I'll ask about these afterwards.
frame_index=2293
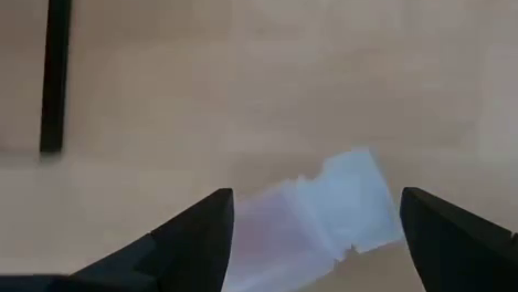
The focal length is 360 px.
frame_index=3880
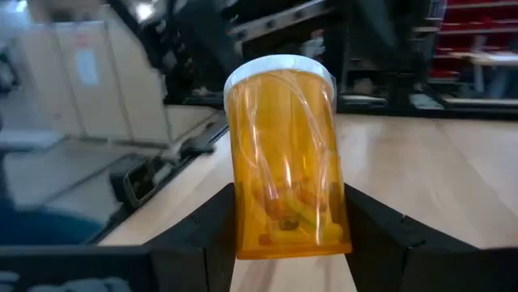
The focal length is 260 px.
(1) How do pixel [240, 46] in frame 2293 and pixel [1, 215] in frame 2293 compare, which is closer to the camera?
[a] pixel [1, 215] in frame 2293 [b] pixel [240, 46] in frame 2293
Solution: b
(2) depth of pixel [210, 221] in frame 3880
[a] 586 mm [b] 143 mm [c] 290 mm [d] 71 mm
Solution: d
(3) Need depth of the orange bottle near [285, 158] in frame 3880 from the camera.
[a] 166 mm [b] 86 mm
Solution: b
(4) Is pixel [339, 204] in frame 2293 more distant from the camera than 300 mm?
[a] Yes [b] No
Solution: b
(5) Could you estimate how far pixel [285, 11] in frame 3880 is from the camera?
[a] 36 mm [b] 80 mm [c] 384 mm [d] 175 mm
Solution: d
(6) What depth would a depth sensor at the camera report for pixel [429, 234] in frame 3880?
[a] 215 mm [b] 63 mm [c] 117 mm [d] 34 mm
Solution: b
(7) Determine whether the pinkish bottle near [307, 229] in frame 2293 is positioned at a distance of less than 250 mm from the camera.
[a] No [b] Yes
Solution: b
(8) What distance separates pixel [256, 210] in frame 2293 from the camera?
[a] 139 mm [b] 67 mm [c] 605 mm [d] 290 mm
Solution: a
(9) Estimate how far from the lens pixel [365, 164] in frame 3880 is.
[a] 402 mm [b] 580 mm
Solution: a
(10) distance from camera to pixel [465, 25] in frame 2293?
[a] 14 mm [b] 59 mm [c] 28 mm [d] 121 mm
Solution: d
